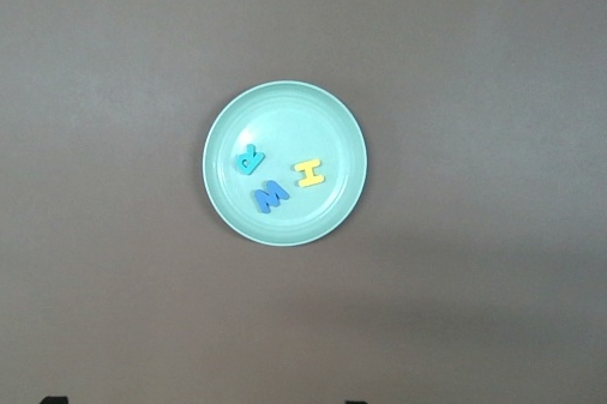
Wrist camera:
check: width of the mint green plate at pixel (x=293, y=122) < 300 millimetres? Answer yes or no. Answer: yes
